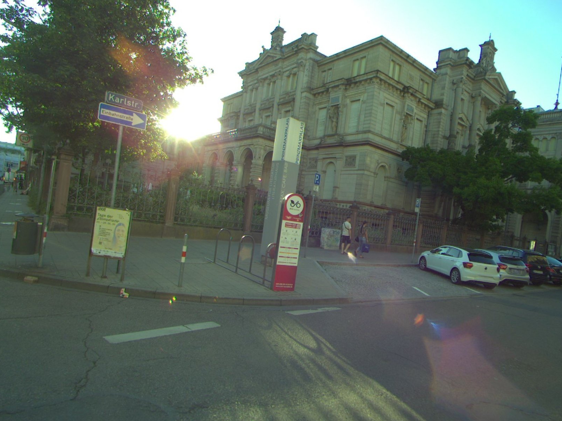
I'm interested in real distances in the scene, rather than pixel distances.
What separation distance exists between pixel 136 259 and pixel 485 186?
2251 centimetres

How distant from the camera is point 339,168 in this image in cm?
3053

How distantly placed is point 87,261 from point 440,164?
27837 millimetres

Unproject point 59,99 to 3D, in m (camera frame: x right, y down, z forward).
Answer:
(-6.96, -3.37, 11.28)

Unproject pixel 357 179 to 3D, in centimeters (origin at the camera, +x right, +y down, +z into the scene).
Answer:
(645, -252, 2902)

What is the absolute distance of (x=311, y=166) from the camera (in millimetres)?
33824

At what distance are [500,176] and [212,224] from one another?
2179cm

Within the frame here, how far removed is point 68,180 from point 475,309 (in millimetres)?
12458

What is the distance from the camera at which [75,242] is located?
33.1 ft

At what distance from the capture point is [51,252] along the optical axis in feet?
27.7

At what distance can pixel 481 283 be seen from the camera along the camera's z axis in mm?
13194

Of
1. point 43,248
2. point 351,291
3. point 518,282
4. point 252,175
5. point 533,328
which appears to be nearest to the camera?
point 43,248

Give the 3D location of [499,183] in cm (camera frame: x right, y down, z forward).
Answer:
(1516, -180, 2360)

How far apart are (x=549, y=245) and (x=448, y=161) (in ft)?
75.7

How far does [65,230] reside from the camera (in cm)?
1101

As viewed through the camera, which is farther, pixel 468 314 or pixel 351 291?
pixel 351 291

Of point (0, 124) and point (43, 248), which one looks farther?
point (0, 124)

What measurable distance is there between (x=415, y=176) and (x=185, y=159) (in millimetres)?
43924

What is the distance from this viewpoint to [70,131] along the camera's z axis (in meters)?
14.7

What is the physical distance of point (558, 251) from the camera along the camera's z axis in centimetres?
4170

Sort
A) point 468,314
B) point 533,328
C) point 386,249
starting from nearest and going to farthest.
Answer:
1. point 533,328
2. point 468,314
3. point 386,249

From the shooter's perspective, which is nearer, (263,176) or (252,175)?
(252,175)

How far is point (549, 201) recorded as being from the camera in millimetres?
23174
